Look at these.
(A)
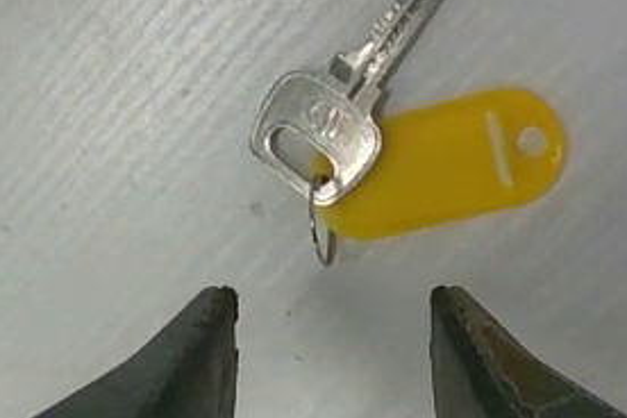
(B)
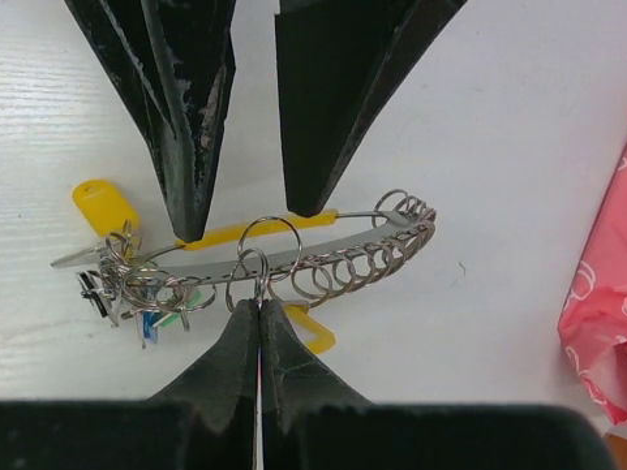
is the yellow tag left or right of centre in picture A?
Right.
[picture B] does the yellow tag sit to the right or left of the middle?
Left.
